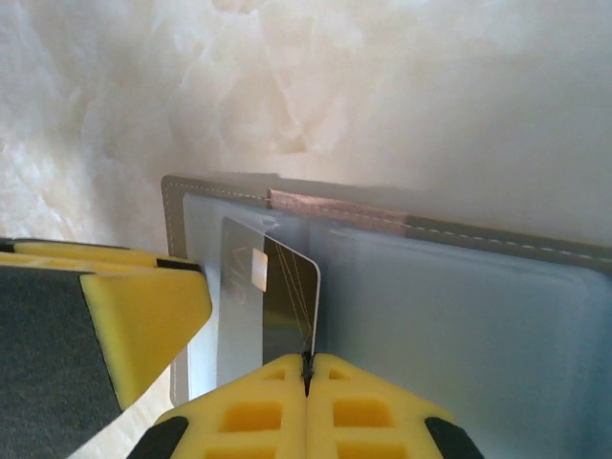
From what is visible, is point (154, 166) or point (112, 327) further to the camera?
point (154, 166)

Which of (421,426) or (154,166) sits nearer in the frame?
(421,426)

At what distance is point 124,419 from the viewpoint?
236 mm

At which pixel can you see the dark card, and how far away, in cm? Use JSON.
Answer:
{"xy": [278, 306], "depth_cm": 11.3}

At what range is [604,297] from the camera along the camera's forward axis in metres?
0.068

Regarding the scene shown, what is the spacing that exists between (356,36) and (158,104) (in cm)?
8.7

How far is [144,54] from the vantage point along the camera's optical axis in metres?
0.142

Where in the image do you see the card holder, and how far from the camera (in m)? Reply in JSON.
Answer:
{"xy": [497, 240], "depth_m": 0.079}

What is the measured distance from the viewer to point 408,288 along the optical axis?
88 mm

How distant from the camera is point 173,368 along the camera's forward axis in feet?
0.593

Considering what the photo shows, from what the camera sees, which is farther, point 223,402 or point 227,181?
point 227,181

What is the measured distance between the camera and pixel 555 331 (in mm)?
74

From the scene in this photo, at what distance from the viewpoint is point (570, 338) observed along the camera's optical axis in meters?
0.072

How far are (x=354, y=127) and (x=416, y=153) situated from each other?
0.058ft

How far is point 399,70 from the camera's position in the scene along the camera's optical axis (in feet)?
0.280

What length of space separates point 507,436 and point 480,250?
4.2 cm

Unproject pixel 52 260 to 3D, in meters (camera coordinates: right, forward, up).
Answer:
(-0.072, 0.106, -0.008)

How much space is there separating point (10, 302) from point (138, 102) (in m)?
0.097

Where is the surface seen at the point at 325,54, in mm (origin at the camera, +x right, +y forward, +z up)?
(5, 96, 46)
